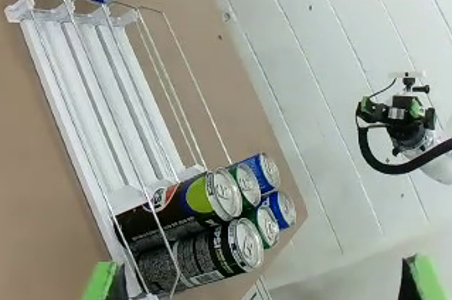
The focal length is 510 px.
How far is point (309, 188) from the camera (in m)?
2.014
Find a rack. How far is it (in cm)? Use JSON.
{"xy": [82, 45], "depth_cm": 65.7}
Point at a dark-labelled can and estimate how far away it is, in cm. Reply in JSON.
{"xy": [227, 251], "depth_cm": 48.7}
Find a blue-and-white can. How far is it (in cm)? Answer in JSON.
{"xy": [281, 205], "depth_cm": 63.9}
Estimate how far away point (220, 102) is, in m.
0.972
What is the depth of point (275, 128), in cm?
205.8
